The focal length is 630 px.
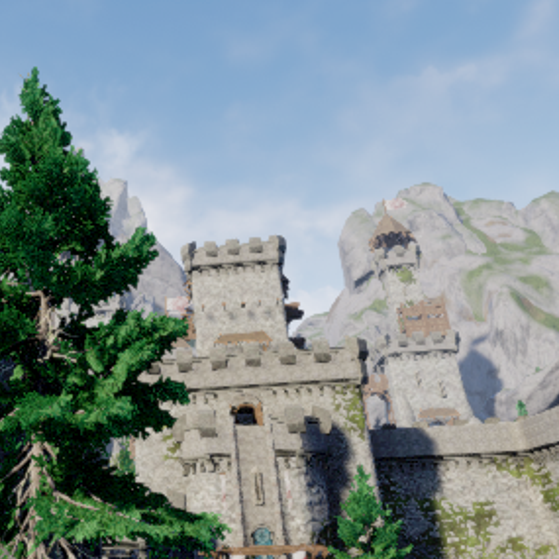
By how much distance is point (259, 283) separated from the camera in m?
71.5

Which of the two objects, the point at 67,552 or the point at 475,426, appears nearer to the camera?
the point at 67,552

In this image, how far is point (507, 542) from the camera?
202 feet

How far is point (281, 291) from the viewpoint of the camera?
7144 centimetres

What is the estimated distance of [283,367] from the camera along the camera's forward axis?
57007 mm

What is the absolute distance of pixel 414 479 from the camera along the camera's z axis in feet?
206

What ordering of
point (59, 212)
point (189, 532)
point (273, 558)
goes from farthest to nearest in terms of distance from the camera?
point (273, 558) > point (59, 212) > point (189, 532)

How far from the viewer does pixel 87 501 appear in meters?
7.17

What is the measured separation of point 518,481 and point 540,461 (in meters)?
2.87

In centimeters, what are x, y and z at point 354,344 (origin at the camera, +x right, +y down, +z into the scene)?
(592, 555, 5772)

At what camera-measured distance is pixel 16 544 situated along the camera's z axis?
23.3 feet

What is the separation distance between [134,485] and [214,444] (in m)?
43.1

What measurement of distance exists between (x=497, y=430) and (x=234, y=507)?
27506 mm

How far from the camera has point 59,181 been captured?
27.9ft

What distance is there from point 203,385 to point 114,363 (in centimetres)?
4885

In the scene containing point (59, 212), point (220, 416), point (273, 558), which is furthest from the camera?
point (220, 416)

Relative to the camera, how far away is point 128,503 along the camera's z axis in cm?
734

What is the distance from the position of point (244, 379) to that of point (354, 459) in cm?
1090

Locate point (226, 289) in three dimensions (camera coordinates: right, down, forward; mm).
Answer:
(-6342, 1093, 71029)

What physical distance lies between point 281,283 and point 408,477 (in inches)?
904

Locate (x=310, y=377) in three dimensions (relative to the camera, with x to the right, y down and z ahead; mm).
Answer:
(2209, 8439, 56850)

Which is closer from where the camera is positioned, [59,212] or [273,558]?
[59,212]

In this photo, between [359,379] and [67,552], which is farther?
[359,379]
